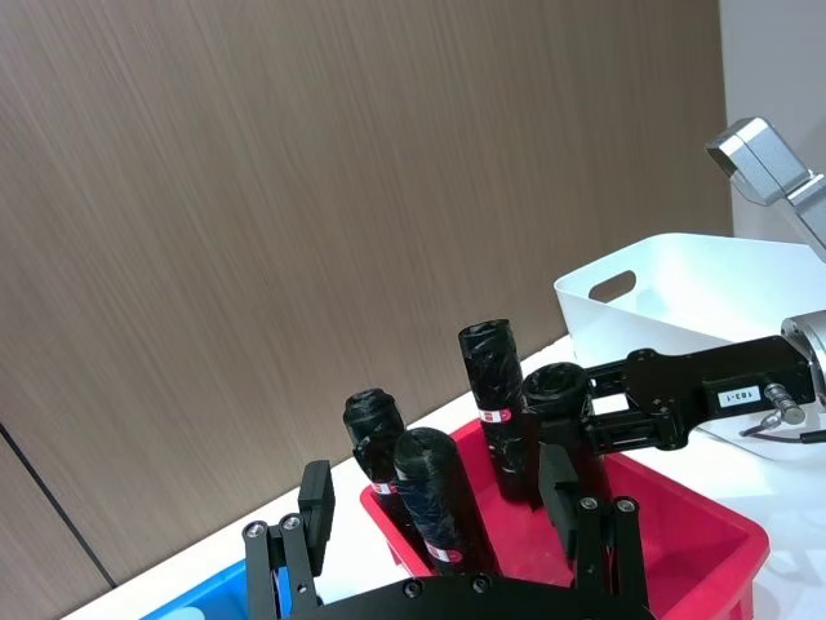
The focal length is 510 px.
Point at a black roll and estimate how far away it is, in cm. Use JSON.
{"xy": [434, 487], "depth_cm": 29.5}
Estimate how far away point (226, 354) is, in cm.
52.3
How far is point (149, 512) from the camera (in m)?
0.516
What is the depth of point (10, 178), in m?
0.419
